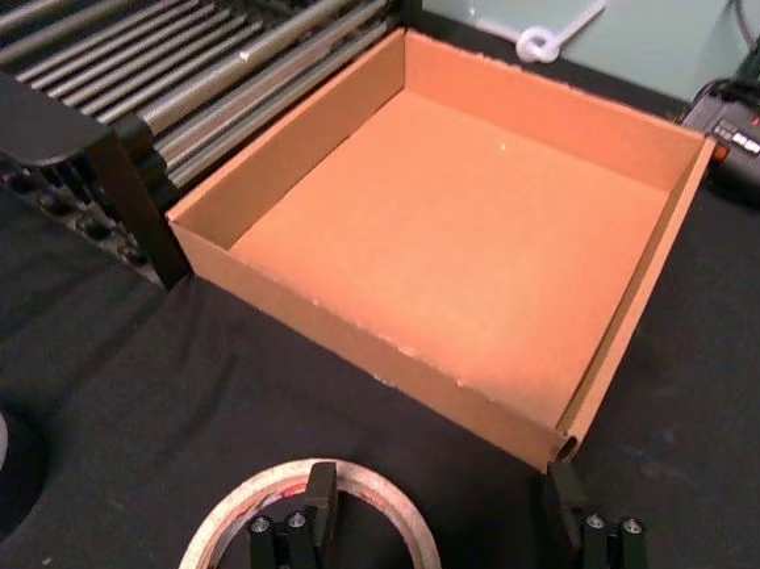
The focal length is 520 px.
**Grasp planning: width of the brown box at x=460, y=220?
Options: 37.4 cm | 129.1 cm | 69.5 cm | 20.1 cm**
20.1 cm

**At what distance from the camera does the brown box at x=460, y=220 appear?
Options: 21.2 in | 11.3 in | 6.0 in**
11.3 in

